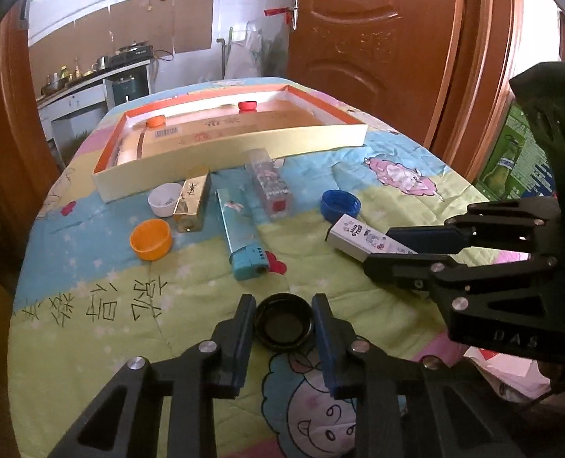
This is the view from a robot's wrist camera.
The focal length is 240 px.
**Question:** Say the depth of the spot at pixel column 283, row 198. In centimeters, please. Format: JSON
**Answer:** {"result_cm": 17.1}

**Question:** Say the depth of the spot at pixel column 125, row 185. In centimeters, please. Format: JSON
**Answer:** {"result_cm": 18.3}

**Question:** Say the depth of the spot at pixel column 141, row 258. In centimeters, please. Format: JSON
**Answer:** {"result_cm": 13.9}

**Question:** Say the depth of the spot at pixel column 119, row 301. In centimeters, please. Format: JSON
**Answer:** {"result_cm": 11.6}

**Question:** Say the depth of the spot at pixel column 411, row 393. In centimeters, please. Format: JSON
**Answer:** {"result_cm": 5.8}

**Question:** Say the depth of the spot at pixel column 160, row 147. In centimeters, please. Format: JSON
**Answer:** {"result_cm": 24.2}

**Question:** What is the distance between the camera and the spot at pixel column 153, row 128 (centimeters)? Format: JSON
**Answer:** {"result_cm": 29.6}

